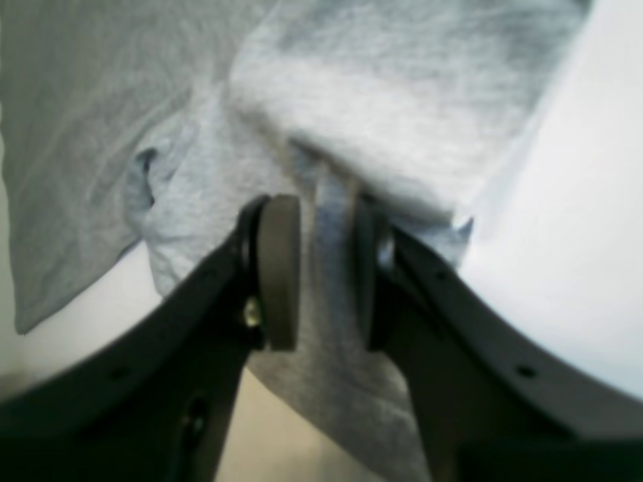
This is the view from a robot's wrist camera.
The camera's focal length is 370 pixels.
Looking at the spot at 288,163 and the spot at 564,163, the one further back is the spot at 288,163.
The camera's distance to the spot at 391,201 comes out to 10.4 cm.
The range from the camera to the spot at 577,306 is 8.7 cm.
From the lens, the spot at 179,207 is about 16.5 cm away.
